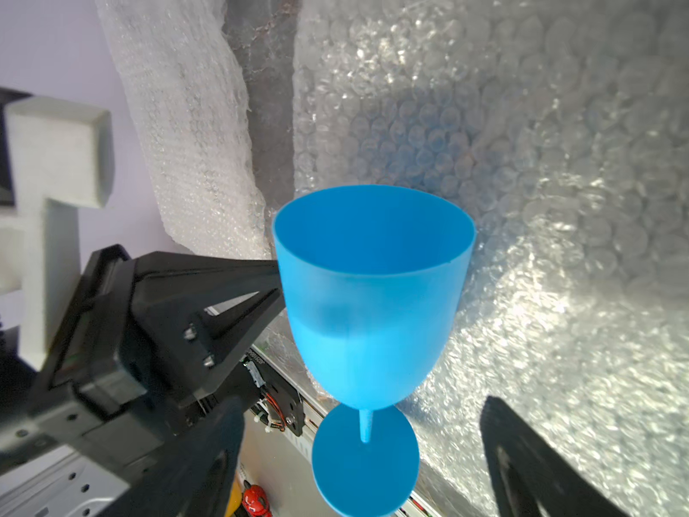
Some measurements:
gripper approach offset of the bubble wrap seen at [582, 117]: 2.1 in
shift to point the jaws at the bubble wrap seen at [582, 117]: 3.1 in right, 3.2 in up
